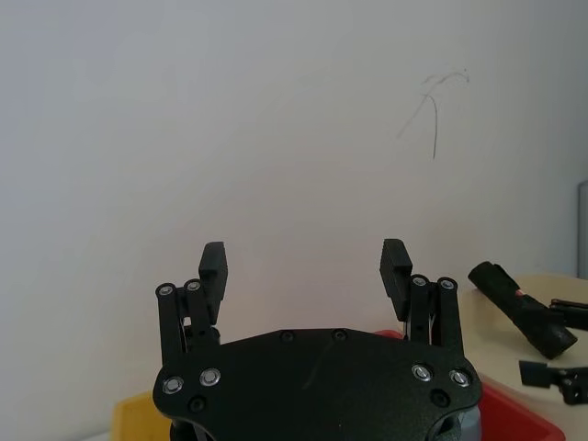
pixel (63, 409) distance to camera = 41.3cm
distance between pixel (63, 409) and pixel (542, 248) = 84.2cm
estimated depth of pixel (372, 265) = 58.5cm
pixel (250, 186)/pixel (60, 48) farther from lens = Pixel (250, 186)
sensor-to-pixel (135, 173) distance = 42.7cm
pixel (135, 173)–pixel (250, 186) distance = 14.3cm
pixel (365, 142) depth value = 54.2cm
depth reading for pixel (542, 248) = 72.1cm
